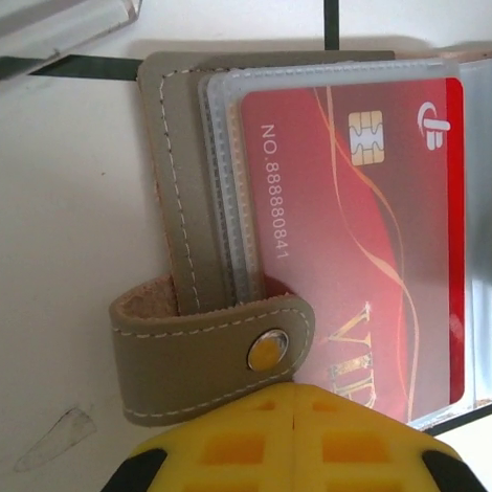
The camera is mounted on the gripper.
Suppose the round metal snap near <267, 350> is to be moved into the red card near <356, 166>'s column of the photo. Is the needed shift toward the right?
yes
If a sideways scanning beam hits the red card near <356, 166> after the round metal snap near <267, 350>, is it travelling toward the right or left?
right
